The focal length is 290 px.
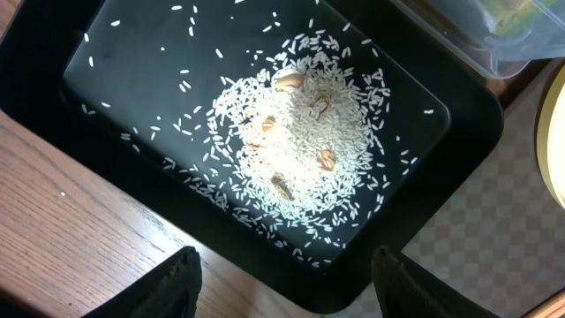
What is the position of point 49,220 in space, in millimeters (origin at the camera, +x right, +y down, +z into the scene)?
(-188, 49, 227)

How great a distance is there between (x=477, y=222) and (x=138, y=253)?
27.9 centimetres

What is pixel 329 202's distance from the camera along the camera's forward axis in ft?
0.739

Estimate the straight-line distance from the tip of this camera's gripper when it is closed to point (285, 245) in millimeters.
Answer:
142

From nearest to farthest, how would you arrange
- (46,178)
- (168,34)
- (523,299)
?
(168,34)
(46,178)
(523,299)

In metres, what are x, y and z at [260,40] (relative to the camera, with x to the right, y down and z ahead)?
(-0.017, -0.083, 0.198)

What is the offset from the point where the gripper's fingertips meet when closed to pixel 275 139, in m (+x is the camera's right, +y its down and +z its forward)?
(-0.005, -0.048, 0.112)

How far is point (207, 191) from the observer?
0.221 meters

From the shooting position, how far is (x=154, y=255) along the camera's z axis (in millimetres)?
236

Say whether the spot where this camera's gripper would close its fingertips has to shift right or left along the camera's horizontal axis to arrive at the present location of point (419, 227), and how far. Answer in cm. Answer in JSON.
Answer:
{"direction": "right", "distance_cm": 9.1}

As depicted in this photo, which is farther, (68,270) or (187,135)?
(68,270)

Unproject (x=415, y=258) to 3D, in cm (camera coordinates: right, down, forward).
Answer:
(10.9, 8.2, 23.8)

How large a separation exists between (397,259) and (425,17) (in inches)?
7.13

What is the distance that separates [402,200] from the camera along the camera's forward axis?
0.219m

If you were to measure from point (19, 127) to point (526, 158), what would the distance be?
0.386 m

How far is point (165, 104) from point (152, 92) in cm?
1.2

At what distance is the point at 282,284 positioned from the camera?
20.6cm

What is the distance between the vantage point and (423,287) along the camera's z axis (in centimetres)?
6.5

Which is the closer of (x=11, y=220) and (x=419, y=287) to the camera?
(x=419, y=287)

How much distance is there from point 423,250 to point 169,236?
0.685 ft

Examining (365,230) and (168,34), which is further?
(365,230)

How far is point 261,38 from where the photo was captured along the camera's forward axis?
0.198 m

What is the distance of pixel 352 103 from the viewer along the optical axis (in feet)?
0.678

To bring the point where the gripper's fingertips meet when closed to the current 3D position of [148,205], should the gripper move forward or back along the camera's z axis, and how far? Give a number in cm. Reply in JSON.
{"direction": "forward", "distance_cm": 8.9}

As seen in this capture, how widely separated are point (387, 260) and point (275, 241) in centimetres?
15.6

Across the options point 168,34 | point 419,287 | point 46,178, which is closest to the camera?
point 419,287

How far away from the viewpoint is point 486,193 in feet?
0.743
